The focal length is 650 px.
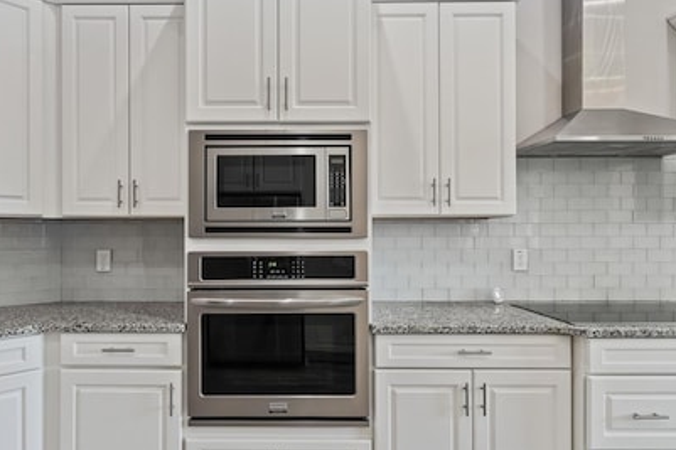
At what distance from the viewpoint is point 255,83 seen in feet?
9.06

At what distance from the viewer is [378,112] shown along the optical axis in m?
3.09

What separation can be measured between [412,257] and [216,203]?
46.4 inches

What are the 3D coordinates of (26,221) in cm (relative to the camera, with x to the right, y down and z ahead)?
(-158, -2, 318)

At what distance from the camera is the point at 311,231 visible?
9.06ft

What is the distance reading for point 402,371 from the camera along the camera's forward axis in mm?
2745

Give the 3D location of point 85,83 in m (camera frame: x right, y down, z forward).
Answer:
(-1.18, -0.66, 2.96)

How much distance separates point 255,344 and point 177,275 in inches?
32.5

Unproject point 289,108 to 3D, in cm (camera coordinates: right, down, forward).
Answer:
(-21, -49, 277)

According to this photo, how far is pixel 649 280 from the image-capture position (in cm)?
354

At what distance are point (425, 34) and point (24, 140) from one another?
1905 millimetres

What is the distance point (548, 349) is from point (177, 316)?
1596 millimetres

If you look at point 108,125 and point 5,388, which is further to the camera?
point 108,125

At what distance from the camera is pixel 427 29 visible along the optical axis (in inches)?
122

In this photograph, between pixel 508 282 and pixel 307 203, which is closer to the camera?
pixel 307 203

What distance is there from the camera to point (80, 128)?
2.96 metres

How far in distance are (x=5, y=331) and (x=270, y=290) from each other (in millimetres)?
1073

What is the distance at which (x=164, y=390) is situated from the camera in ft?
8.72

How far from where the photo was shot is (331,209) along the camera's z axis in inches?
109

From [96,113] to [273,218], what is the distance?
1017mm
